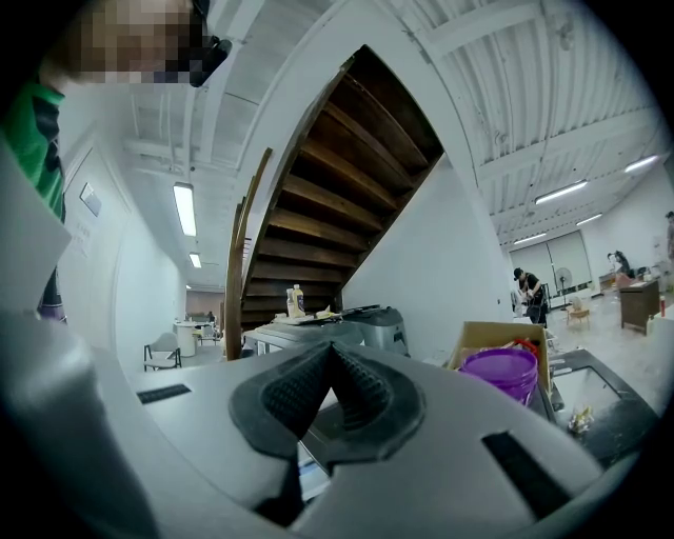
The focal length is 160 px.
the point at 352,306 or the point at 454,296 farther away: the point at 352,306
the point at 234,272 distance to camera: 1.5 m
camera-to-point at 454,223 distance: 1.2 m
true distance the point at 282,333 to the point at 454,223: 1.6 m
